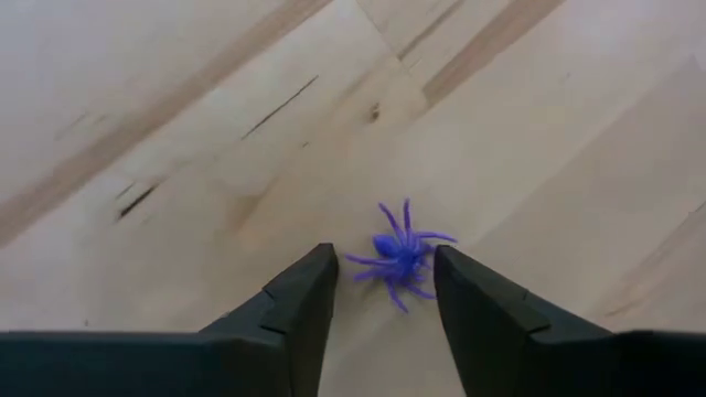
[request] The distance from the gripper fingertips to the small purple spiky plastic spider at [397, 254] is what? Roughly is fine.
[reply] approx. 4 mm
